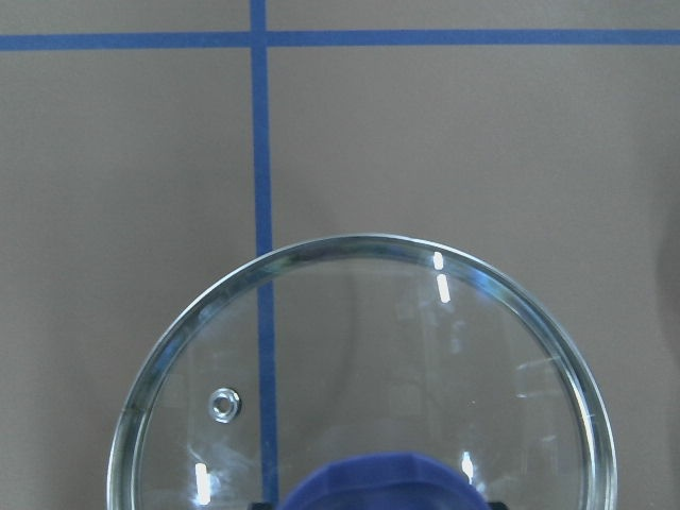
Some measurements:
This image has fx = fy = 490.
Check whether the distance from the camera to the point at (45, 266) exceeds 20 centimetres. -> Yes
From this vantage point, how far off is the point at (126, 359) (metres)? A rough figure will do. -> 0.30 metres
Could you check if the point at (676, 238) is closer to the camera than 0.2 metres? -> No
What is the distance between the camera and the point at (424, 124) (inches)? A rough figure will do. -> 12 inches
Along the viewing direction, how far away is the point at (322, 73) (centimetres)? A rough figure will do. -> 31 centimetres
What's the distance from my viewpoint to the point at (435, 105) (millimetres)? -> 312 millimetres
